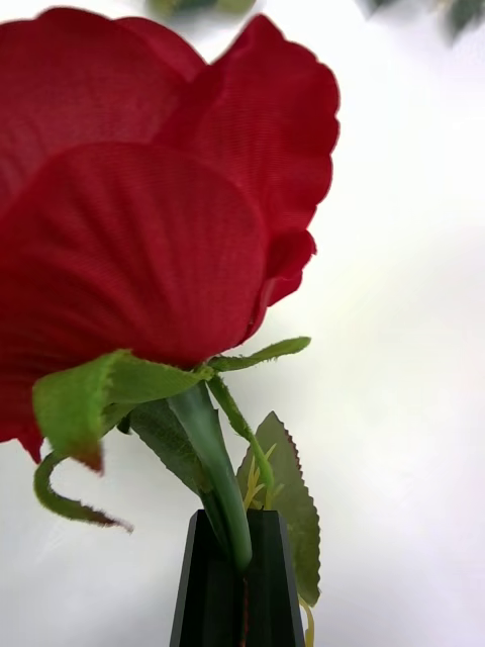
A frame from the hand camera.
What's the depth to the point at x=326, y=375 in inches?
About 9.0 inches from the camera.
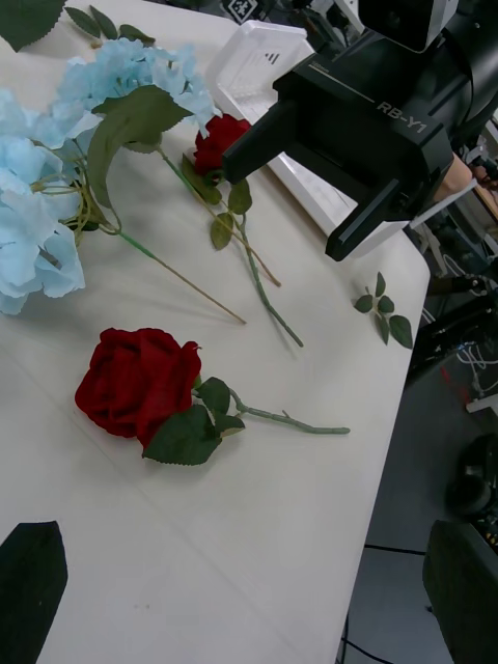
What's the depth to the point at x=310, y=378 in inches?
About 18.8 inches from the camera.
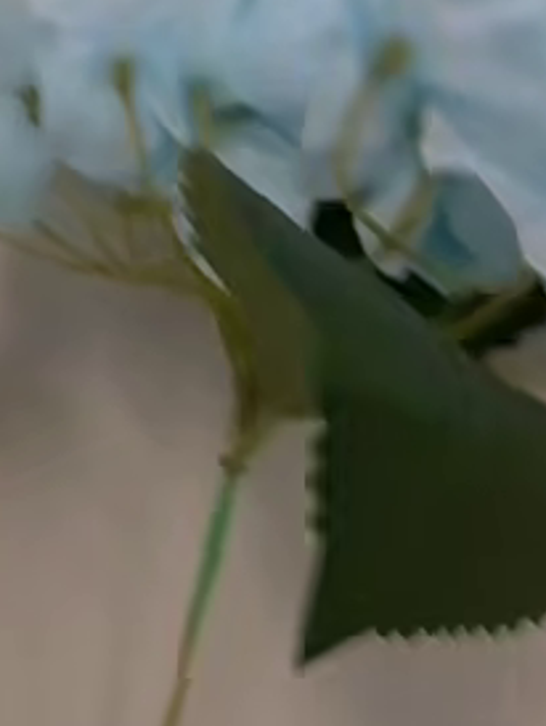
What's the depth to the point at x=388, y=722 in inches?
About 9.5 inches from the camera.
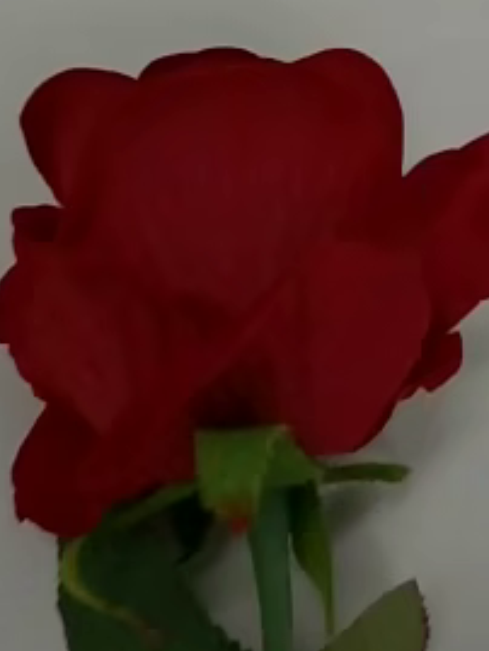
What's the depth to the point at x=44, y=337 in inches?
About 5.4 inches from the camera.
